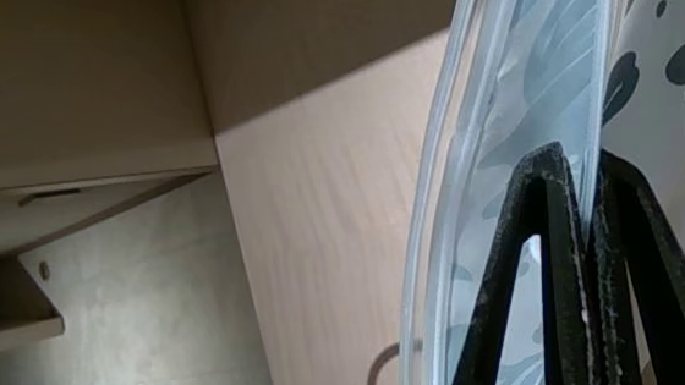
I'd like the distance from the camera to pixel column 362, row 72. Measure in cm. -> 43.7 cm
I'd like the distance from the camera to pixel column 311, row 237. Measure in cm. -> 48.9 cm
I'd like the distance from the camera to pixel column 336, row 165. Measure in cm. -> 46.3 cm
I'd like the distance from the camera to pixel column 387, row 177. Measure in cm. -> 43.2 cm
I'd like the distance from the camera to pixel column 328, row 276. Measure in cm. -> 48.1 cm
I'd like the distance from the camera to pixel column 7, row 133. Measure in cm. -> 46.5 cm
